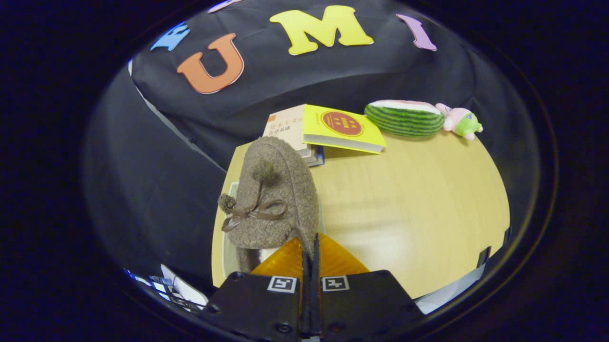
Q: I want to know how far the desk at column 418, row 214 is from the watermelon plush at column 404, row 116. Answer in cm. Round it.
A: 33
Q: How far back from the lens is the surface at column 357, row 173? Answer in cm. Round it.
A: 44
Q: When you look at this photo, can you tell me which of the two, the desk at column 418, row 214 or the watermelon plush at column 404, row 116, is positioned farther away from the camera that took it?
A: watermelon plush
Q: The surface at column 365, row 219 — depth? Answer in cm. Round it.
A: 35
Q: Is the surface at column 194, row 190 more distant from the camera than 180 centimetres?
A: No
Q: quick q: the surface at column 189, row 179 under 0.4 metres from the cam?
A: No
